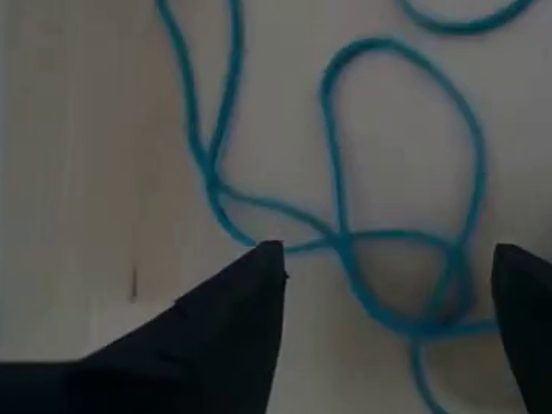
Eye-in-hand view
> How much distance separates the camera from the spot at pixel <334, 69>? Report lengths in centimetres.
13.4 cm
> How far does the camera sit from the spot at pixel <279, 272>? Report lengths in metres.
0.100 m
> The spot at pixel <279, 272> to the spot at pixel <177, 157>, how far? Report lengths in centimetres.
7.2 cm
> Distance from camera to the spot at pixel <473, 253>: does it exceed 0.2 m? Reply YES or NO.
NO
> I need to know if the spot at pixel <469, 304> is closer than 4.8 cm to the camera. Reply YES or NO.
NO
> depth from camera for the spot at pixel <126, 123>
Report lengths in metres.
0.170 m
